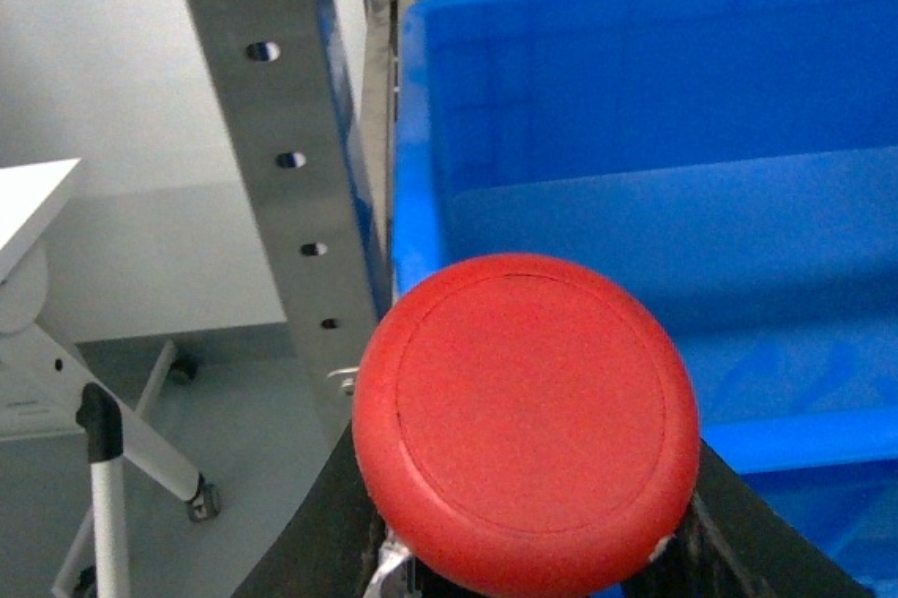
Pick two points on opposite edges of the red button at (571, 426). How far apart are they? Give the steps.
Real span ≈ 3.5 cm
Endpoints: (352, 426), (698, 426)
Span in the image = 698 − 352 = 346 px
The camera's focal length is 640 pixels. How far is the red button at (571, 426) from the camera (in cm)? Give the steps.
Distance from the camera = focal length × real span ÷ span in the image = 640 × 3.5 ÷ 346 = 6.5 cm
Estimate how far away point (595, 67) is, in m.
0.439
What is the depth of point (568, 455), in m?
0.062
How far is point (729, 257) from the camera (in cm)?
43.8
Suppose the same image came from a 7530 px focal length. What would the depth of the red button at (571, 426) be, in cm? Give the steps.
Distance from the camera = focal length × real span ÷ span in the image = 7530 × 3.5 ÷ 346 = 76.2 cm
